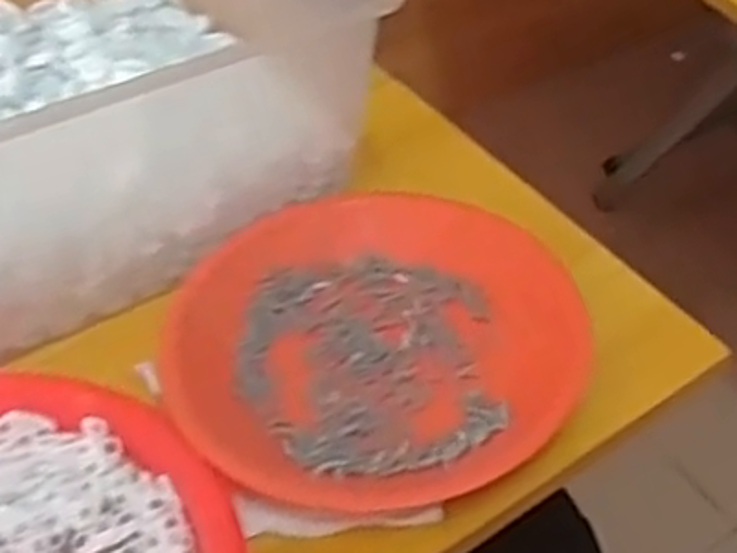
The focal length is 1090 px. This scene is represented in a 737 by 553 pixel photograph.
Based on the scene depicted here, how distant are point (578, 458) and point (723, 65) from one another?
66.8 centimetres

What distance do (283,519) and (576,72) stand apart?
85.3cm

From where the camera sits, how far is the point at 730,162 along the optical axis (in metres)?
1.084

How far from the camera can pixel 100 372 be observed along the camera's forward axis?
544 millimetres

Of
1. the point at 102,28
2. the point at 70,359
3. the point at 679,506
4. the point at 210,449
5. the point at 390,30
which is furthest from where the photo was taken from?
the point at 390,30

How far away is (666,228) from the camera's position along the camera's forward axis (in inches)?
48.06

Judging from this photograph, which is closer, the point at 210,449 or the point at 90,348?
the point at 210,449

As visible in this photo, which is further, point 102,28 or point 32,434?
point 102,28

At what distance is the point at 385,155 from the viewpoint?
66.7 centimetres

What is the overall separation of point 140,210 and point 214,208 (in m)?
0.035

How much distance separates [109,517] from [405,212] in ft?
0.675

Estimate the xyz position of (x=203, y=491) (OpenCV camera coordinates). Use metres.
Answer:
(-0.066, 0.087, 0.475)

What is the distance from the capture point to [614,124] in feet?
3.982

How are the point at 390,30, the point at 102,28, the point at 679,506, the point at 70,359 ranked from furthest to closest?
the point at 390,30 → the point at 679,506 → the point at 102,28 → the point at 70,359

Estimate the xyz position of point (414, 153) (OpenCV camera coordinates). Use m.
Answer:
(0.028, -0.075, 0.663)

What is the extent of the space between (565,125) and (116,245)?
801mm

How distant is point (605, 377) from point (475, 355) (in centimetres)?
6.8

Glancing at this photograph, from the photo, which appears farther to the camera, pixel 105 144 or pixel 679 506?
pixel 679 506

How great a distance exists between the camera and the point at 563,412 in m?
0.502

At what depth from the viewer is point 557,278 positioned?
21.68 inches

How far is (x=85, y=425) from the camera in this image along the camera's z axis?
0.507 m

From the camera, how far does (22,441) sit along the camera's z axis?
1.672ft

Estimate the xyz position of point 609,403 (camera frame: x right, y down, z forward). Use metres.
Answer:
(0.119, 0.062, 0.537)
